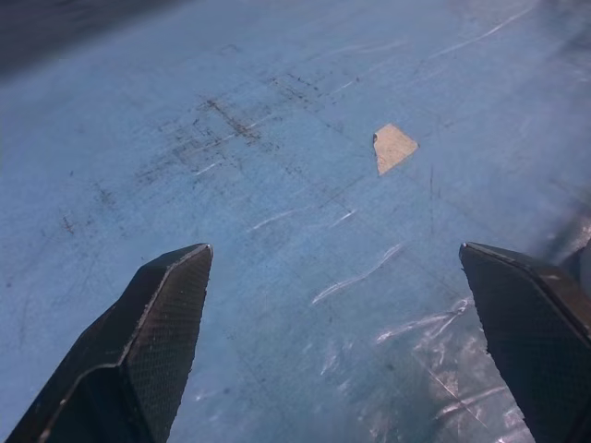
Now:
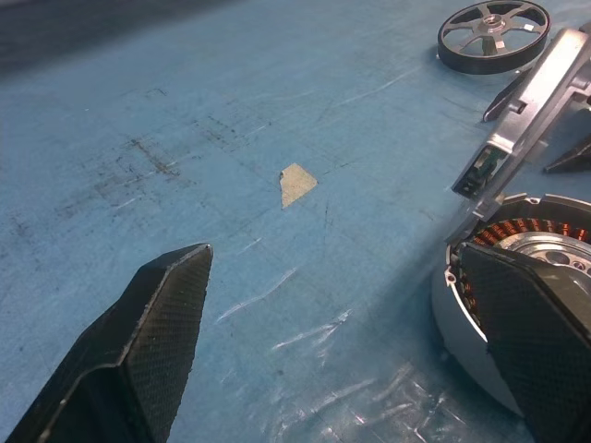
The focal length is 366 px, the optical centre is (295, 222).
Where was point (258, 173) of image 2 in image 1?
[347, 136]
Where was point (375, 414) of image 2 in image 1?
[511, 429]
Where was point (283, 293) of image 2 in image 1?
[387, 275]
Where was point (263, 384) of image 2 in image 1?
[371, 379]
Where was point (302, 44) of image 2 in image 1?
out of view
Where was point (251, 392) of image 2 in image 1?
[357, 387]
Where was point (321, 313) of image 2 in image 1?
[434, 300]
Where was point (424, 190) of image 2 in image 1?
[552, 156]
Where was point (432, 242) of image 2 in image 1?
[569, 219]
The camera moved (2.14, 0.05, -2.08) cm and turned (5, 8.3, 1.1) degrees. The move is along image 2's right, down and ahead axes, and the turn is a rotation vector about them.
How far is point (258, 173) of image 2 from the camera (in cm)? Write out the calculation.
In image 1: (347, 136)
Lens distortion: small
With the camera's turn undone = (347, 136) rotated by (-5, -8.3, -1.1) degrees = (292, 169)
Disparity in x = 292 - 258 = 34 px
Pixels from centre = 292 - 295 = -3 px
Depth = (focal length * move right - pixels from centre * move ahead) / disparity = (366 * 2.14 - (-3) * (-2.08)) / 34 = (783.24 - 6.24) / 34 = 777 / 34 = 22.9 cm
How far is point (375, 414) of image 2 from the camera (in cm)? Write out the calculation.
In image 1: (511, 429)
Lens distortion: small
With the camera's turn undone = (511, 429) rotated by (-5, -8.3, -1.1) degrees = (458, 452)
Disparity in x = 458 - 375 = 83 px
Pixels from centre = 458 - 295 = 163 px
Depth = (focal length * move right - pixels from centre * move ahead) / disparity = (366 * 2.14 - 163 * (-2.08)) / 83 = (783.24 - (-339.04)) / 83 = 1122.28 / 83 = 13.5 cm
